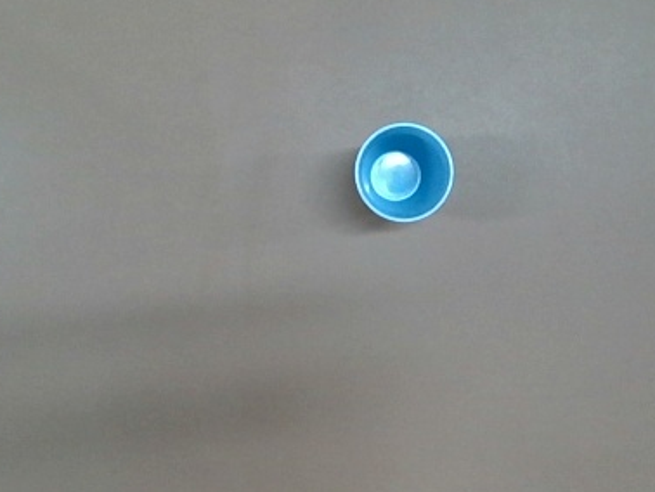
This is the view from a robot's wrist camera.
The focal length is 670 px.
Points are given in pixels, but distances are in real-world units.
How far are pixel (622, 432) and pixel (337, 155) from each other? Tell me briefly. Looks like 15.6in.
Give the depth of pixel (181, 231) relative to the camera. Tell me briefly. It's 26.0in away.
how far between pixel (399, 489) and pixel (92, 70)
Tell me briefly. They're about 20.1in apart.
